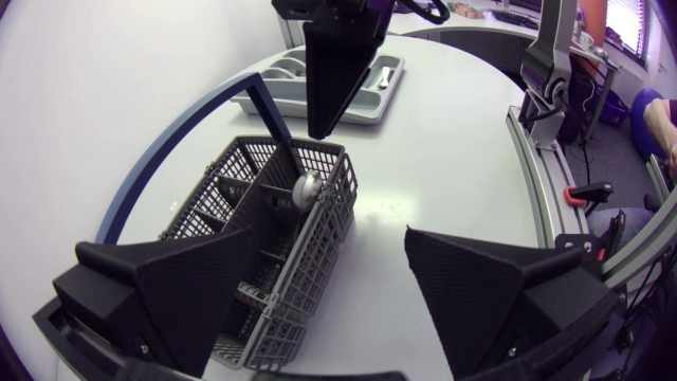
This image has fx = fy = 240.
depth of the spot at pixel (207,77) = 0.76 metres
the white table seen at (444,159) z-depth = 0.35 metres
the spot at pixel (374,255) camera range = 0.27 metres
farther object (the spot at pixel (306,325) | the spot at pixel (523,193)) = the spot at pixel (523,193)
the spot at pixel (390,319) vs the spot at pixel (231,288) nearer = the spot at pixel (231,288)
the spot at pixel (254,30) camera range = 0.95 metres
